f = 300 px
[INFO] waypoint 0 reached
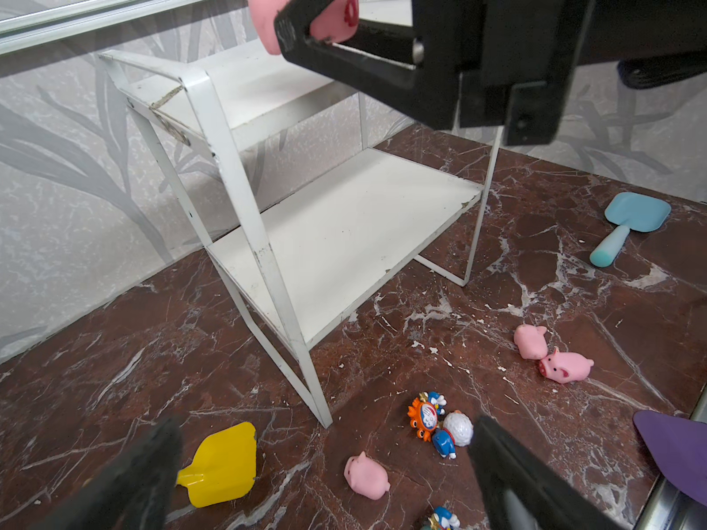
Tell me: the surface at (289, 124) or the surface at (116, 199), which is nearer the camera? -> the surface at (289, 124)
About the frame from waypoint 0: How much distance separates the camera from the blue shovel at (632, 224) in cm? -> 52.6 cm
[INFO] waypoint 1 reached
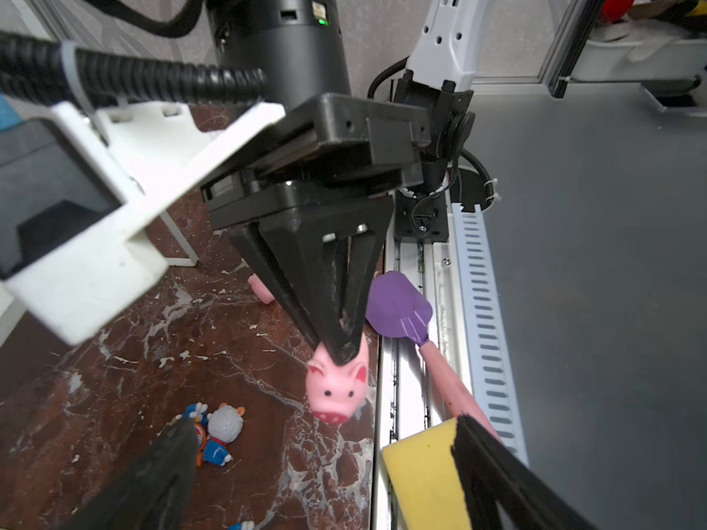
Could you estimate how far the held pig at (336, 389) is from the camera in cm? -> 13.9 cm
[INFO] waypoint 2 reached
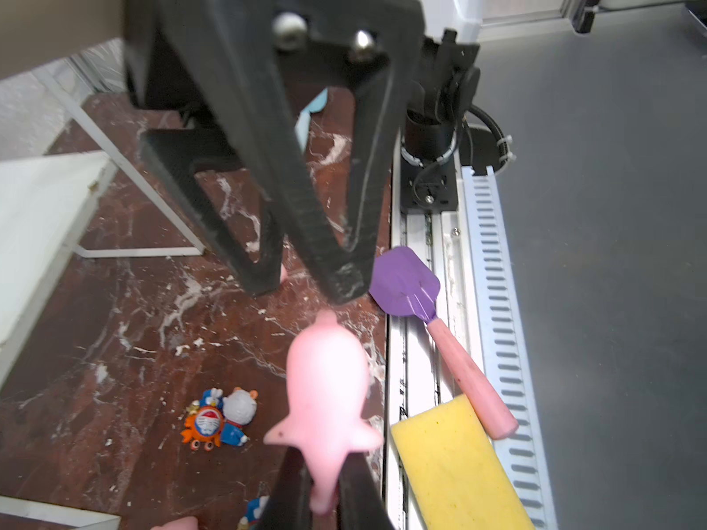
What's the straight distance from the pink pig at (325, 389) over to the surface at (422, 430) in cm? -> 21.7 cm
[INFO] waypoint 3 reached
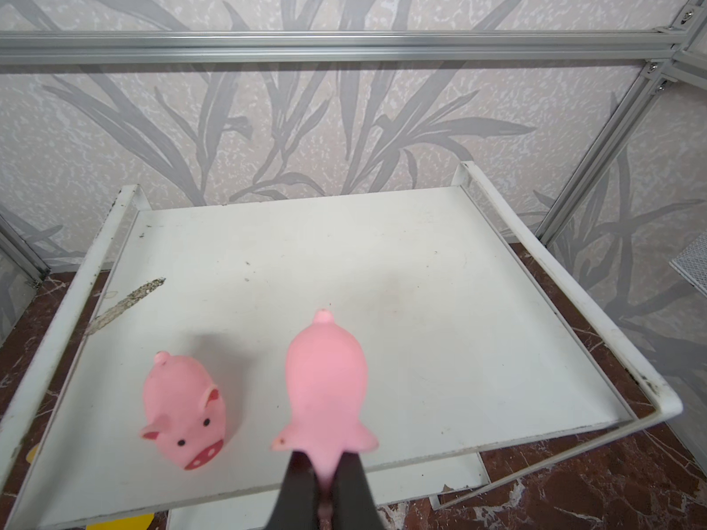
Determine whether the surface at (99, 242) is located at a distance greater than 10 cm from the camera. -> yes
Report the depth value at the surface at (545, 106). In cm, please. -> 58.4 cm
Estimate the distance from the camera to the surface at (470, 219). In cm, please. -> 26.1 cm
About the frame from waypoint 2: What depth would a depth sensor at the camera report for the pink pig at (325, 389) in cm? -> 7.8 cm
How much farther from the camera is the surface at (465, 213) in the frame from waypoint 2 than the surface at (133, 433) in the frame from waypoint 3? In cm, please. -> 24.9 cm
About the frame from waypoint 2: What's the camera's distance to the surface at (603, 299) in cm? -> 31.9 cm
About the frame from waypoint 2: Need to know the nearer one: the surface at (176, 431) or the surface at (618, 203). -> the surface at (176, 431)
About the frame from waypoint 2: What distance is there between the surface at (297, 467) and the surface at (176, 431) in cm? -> 30.9 cm
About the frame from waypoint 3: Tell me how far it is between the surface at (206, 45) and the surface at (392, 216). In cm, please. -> 36.3 cm
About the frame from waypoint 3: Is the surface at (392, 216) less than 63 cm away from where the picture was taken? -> yes
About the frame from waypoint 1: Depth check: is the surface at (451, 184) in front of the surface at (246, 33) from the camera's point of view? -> no
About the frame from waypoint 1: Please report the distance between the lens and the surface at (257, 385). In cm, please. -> 30.8 cm
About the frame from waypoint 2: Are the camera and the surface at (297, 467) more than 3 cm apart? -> yes
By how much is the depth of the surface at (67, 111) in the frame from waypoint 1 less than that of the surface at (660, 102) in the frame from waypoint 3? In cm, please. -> 49.8 cm
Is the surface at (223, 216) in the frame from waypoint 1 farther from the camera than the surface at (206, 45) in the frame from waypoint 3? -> no
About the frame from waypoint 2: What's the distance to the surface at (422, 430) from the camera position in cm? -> 26.0 cm
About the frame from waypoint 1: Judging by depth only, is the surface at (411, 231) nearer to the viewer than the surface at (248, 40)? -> no
